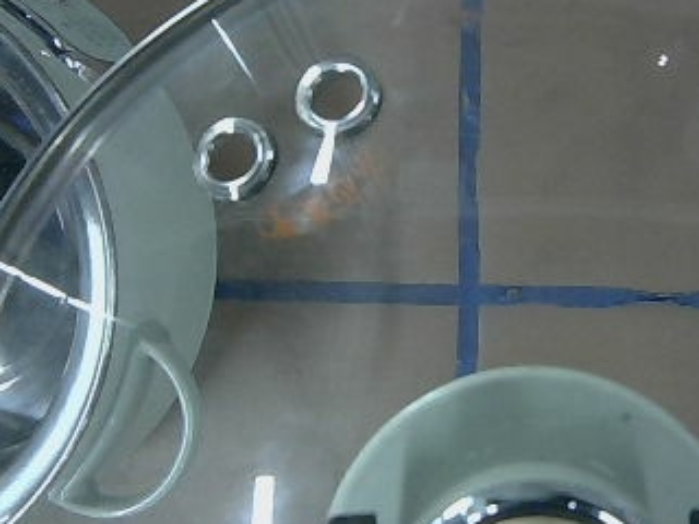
(1) Work out how far the point at x=486, y=356 is from the point at x=278, y=405. In cm, please.
Solution: 10.2 cm
(2) Nearer to camera: the point at x=31, y=252, or the point at x=383, y=219?
Solution: The point at x=31, y=252
(3) i need the depth for the point at x=278, y=405
In cm, please.
Solution: 49.5 cm
(4) Quick sanity check: the point at x=486, y=356 more than 80 cm out from the camera? Return a boolean.
Solution: False
(5) Work out how far the point at x=608, y=132 is from the point at x=464, y=319. In cm, please.
Solution: 11.2 cm
(6) Estimate how far from the lens the point at x=464, y=319 is. In cm, please.
Solution: 48.0 cm
(7) How far off is the point at x=608, y=132 from whoever took this picture? In cm, please.
Solution: 44.4 cm
(8) What distance separates the point at x=553, y=158 from the camera? In cm, please.
Solution: 45.4 cm
